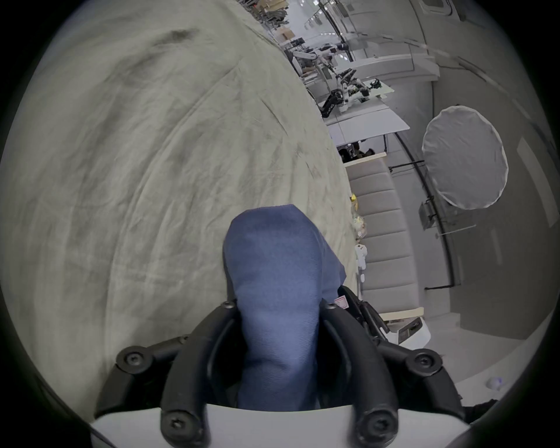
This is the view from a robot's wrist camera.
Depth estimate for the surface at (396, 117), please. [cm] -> 216.9 centimeters
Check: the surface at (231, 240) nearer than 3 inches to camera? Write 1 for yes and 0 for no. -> 0
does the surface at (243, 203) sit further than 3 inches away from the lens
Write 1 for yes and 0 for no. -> 1
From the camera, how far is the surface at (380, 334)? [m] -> 0.152 meters
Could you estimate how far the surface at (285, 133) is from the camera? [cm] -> 22.5 centimeters
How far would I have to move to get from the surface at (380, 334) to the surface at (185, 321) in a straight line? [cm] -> 21.2 centimeters
